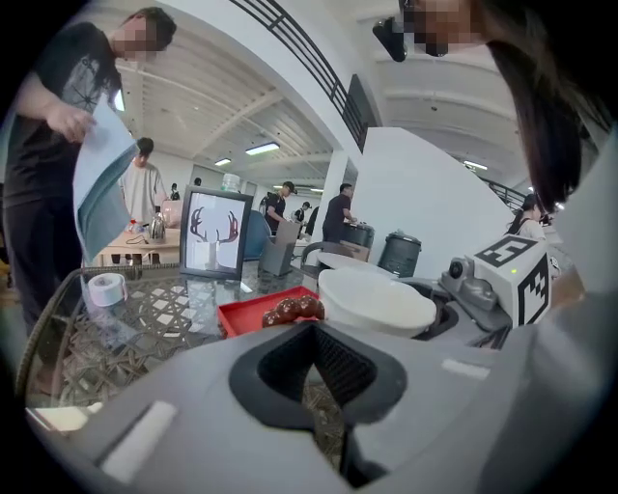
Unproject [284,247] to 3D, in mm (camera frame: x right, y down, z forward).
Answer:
(-73, -2, 411)

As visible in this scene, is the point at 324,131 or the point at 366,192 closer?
the point at 324,131

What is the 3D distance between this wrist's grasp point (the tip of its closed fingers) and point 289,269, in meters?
0.386

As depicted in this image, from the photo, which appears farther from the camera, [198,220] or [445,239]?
[445,239]

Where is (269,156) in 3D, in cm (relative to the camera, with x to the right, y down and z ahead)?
(-117.8, -269.2, 379.2)

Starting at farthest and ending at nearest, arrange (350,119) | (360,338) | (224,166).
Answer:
1. (224,166)
2. (350,119)
3. (360,338)

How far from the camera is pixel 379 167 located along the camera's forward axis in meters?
2.674

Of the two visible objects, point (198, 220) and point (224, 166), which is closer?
point (198, 220)

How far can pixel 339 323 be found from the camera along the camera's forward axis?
0.324 feet

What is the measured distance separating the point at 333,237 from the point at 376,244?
1.066 meters

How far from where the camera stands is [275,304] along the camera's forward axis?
269 millimetres

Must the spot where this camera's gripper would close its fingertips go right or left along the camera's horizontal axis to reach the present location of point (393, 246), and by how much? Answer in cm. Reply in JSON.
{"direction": "right", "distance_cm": 128.9}

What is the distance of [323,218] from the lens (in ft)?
8.350

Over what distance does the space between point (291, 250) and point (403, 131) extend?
3832 millimetres

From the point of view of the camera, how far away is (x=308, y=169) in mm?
4103

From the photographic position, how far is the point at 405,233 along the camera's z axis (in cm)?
243.8

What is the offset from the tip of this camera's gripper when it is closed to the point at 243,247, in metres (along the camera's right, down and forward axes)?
(-0.157, -0.055, 0.202)

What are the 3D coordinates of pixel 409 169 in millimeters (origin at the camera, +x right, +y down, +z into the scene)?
(1974, -1568, 2351)

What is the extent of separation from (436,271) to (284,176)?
17.558ft

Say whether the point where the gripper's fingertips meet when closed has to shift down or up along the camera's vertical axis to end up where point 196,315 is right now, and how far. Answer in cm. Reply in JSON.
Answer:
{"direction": "down", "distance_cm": 5.6}

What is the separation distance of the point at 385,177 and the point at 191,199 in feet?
10.723

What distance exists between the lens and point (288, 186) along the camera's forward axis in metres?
2.193

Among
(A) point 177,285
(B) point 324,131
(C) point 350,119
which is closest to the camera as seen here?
(A) point 177,285

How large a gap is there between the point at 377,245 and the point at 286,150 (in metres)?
3.155

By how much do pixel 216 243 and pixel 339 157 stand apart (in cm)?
283.8

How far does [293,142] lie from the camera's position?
2.849 m

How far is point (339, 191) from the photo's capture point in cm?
255.2
